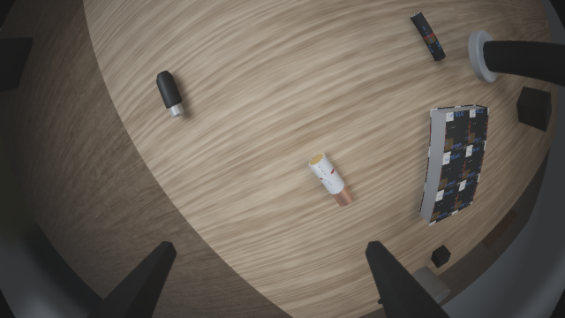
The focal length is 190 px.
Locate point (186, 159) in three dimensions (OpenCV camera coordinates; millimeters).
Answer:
(-116, 1, 215)

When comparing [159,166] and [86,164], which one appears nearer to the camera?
[159,166]

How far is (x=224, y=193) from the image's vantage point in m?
0.232

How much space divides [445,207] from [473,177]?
7.6 centimetres

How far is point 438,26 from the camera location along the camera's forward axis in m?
0.158

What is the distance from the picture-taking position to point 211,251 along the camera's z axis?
1.095m

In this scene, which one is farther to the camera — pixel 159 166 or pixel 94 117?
pixel 94 117

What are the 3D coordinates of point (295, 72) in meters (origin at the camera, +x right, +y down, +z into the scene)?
(0.013, -0.089, 0.186)

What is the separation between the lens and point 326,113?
0.662 feet

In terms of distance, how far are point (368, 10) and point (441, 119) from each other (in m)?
0.161

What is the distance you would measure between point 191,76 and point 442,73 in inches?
12.64

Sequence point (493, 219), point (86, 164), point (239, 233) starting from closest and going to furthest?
point (239, 233) → point (493, 219) → point (86, 164)

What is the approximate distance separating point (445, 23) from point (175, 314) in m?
2.957

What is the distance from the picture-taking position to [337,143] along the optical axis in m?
0.214

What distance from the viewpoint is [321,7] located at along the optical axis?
0.523ft

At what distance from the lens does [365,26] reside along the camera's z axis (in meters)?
0.166

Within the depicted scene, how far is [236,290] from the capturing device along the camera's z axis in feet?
4.160
